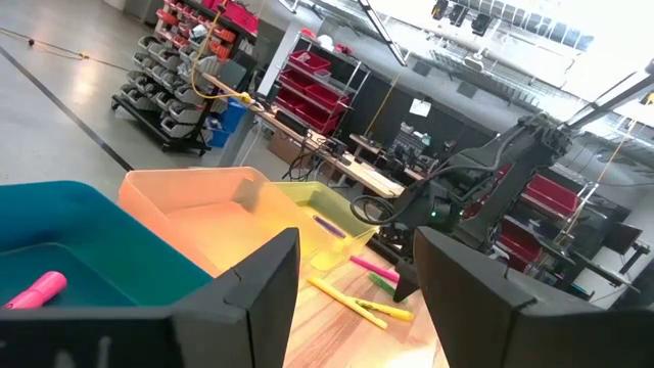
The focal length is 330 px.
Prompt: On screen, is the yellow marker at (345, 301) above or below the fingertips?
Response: Below.

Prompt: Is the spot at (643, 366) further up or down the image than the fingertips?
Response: Down.

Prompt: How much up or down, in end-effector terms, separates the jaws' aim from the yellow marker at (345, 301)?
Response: Down by 0.274 meters.

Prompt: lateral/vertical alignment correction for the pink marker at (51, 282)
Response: Left by 0.231 meters, then down by 0.104 meters.

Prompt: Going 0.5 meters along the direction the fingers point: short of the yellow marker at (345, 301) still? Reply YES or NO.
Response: NO.

